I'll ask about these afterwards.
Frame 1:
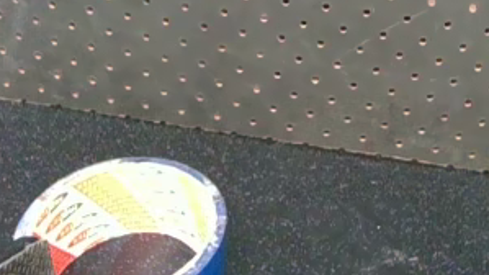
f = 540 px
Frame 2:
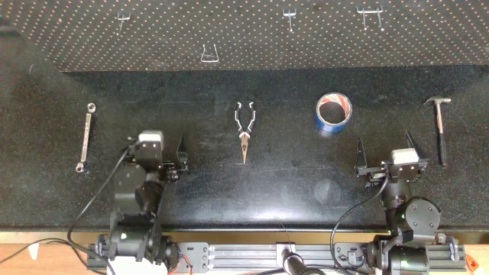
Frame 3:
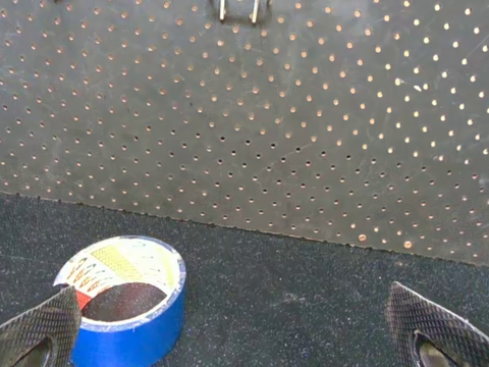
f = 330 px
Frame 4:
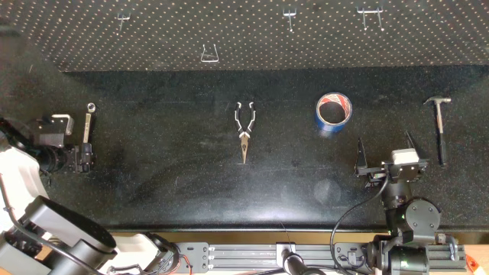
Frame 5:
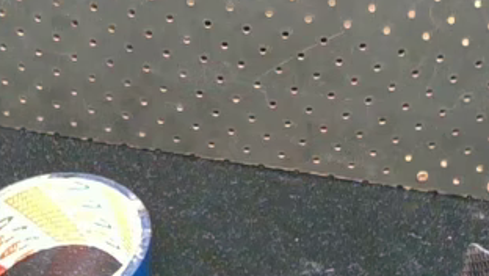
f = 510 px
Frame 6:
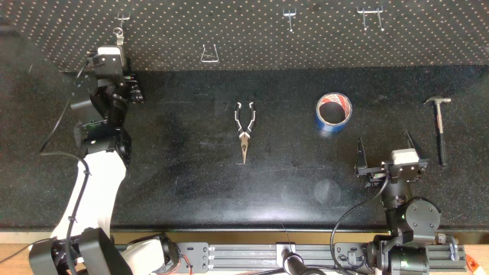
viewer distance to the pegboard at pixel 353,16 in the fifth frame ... 326 millimetres
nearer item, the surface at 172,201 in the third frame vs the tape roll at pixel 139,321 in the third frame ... the tape roll at pixel 139,321 in the third frame
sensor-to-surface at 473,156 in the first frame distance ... 362 millimetres
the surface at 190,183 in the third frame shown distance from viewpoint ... 364 millimetres
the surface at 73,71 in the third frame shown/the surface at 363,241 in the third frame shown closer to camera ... the surface at 73,71 in the third frame shown
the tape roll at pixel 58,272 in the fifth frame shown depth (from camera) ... 284 millimetres
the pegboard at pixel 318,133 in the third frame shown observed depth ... 331 millimetres
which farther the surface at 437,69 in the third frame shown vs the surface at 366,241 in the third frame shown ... the surface at 366,241 in the third frame shown
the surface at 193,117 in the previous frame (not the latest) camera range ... 370 millimetres
